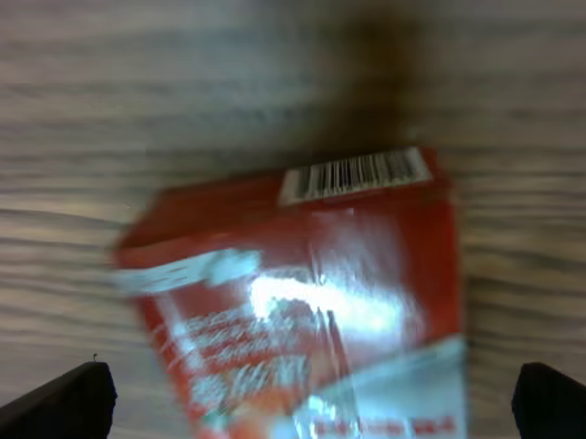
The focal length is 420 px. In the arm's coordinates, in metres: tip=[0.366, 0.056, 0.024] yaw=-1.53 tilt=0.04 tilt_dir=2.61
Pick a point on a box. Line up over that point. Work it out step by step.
Box: at (287, 274)
Spot straight below the gripper: (307, 380)
Gap right in the image: about -0.004 m
Gap up in the image: about 0.027 m
Image right, in the arm's axes = (cos(yaw), sin(yaw)) = (cos(-1.53), sin(-1.53)) = (0.041, -0.999)
Image up, in the arm's axes = (-sin(yaw), cos(yaw)) = (0.999, 0.041)
Move = gap right * image right + gap up * image up = -0.004 * (0.041, -0.999) + 0.027 * (0.999, 0.041) = (0.027, 0.005) m
Goal = tip + move = (0.366, 0.056) + (0.027, 0.005) = (0.393, 0.061) m
Length of the move = sqrt(0.027^2 + 0.005^2) = 0.027 m
Already lined up (within 0.02 m)? 0.027 >= 0.02, so no
